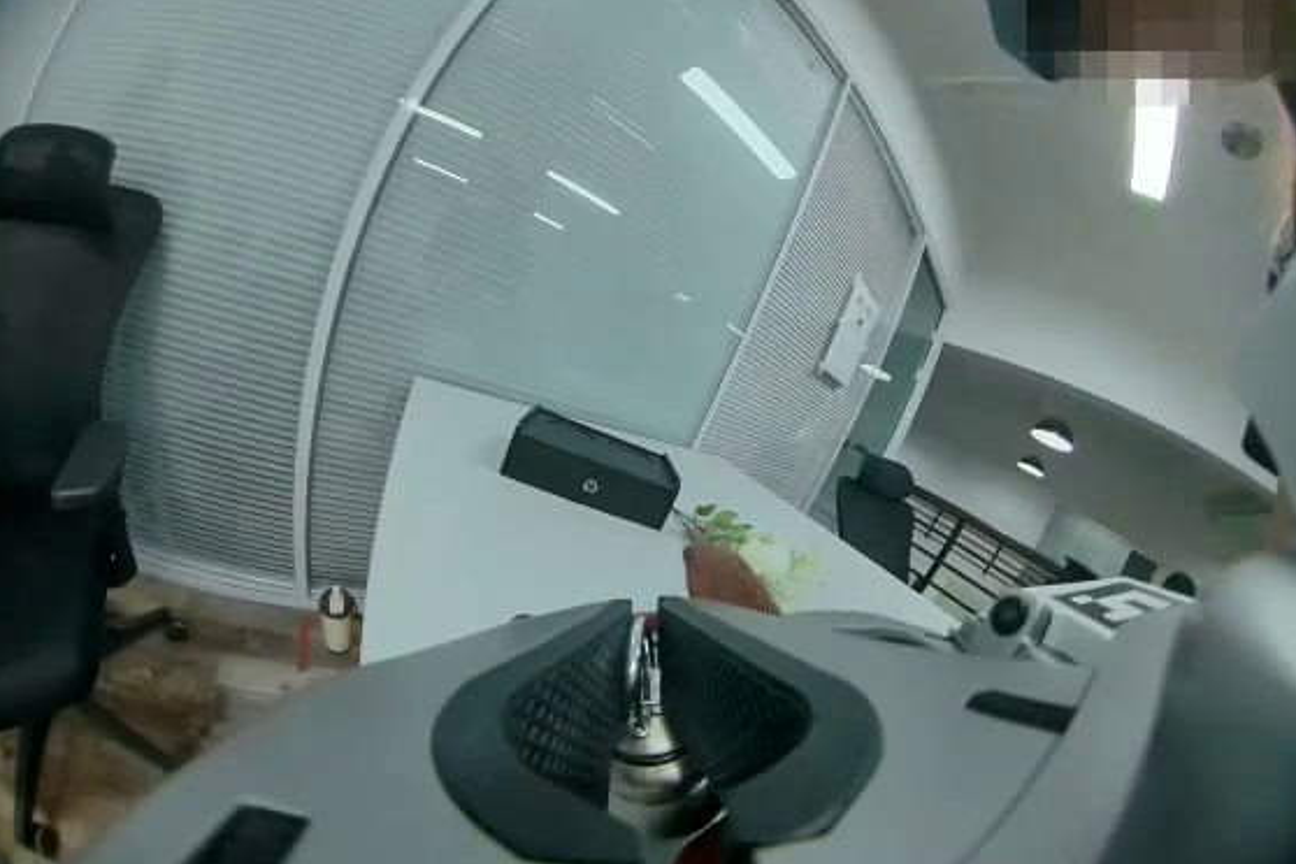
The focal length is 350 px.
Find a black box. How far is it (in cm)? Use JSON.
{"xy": [556, 454], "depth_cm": 45.5}
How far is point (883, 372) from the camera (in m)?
1.840
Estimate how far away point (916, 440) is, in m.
2.554
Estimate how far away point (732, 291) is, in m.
1.044
